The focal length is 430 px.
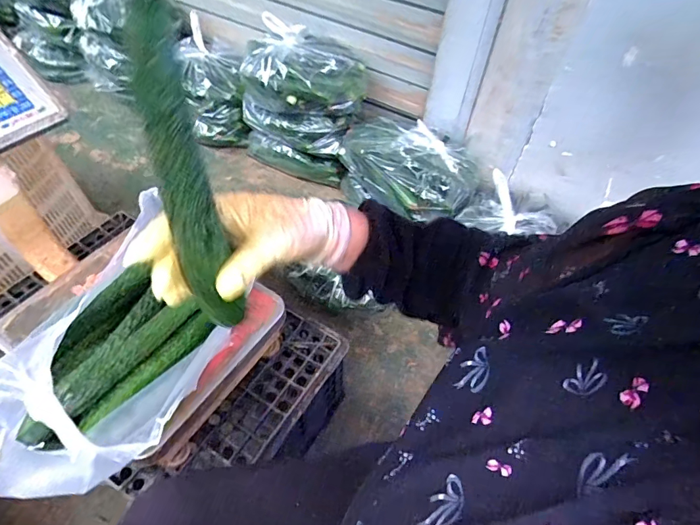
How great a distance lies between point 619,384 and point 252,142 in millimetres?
1343

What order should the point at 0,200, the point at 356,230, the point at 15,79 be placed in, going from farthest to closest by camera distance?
the point at 0,200 → the point at 15,79 → the point at 356,230

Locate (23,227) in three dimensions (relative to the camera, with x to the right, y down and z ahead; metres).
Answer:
(-0.535, -0.057, 0.702)

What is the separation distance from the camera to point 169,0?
1464 millimetres

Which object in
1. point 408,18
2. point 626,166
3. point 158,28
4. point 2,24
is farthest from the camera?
point 2,24

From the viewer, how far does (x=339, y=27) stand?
128.1 centimetres

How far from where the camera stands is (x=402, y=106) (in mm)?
1334

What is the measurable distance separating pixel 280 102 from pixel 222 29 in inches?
20.44

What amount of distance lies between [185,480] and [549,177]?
3.558 ft

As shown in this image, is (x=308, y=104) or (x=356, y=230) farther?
(x=308, y=104)

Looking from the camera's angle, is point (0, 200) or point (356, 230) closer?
point (356, 230)

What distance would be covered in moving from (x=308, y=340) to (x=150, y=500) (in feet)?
1.248

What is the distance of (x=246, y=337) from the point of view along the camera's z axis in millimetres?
655

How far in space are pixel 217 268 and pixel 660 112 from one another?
1129 millimetres

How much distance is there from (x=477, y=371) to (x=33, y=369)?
342 mm

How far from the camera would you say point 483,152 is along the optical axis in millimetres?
1175

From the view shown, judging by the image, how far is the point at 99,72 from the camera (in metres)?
1.570

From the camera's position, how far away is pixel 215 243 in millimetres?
309

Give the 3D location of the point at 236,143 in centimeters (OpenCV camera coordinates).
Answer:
(-38.4, -40.1, 144.9)

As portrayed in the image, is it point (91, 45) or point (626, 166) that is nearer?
point (626, 166)

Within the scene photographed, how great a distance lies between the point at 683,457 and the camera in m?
0.165

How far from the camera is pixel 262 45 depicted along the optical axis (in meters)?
1.190

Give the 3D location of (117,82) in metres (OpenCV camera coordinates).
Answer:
(-0.847, -0.656, 1.562)
